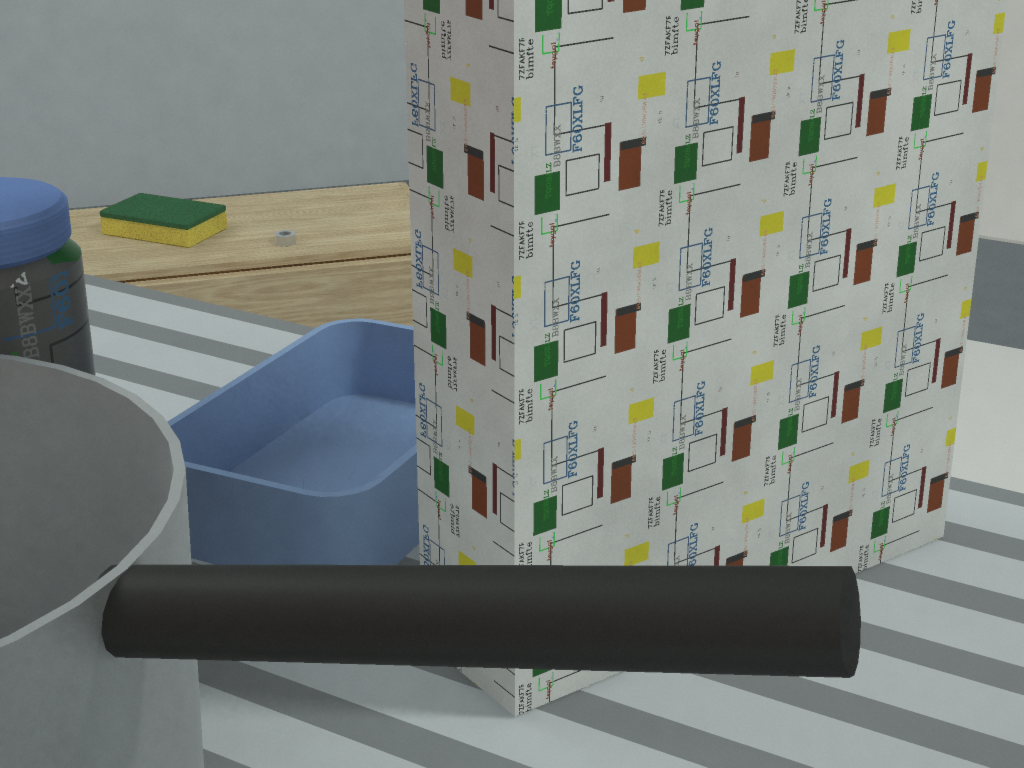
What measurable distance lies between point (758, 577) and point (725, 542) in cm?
23.3

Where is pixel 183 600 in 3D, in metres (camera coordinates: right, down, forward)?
(-0.074, 0.048, 0.367)

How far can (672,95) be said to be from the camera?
18.63 inches

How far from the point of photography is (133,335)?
0.819m

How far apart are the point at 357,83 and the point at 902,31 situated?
3443mm

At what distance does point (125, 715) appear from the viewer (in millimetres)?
391

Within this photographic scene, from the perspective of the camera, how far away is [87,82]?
3.702m

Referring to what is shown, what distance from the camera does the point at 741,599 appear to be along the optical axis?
1.048ft

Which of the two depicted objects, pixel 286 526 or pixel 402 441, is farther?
pixel 402 441

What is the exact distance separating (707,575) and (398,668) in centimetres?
24.0

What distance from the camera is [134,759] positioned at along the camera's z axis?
39.8cm

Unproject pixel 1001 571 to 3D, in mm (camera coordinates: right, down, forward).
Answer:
(180, 69, 605)

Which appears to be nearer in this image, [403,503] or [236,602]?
[236,602]

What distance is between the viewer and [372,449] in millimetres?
693

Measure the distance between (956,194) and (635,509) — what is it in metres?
0.160

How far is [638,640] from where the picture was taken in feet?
1.072

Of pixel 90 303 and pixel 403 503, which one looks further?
pixel 90 303
